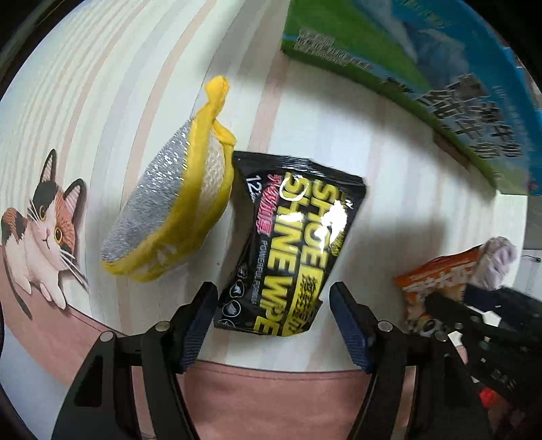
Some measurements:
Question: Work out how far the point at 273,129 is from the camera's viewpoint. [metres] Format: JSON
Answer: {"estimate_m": 0.124}

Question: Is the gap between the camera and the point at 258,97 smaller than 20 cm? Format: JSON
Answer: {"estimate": true}

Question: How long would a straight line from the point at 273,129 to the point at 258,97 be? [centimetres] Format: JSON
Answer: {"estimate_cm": 2.6}

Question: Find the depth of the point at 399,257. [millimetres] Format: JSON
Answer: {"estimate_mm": 148}

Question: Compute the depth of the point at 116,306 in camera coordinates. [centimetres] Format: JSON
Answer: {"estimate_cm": 12.7}

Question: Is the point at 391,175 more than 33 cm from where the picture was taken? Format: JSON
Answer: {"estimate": false}

